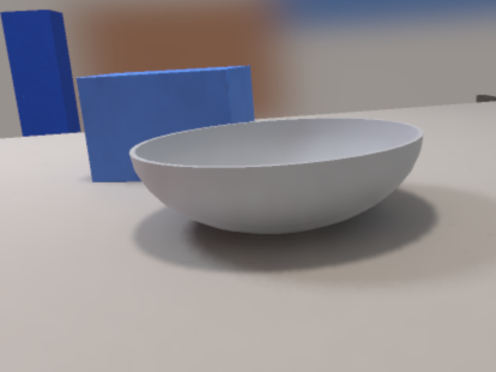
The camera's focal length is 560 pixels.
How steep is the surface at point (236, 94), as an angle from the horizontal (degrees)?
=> 90
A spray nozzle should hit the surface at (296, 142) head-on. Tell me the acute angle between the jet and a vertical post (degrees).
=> 63
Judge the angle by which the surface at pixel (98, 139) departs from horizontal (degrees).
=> 90
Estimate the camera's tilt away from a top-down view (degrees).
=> 77
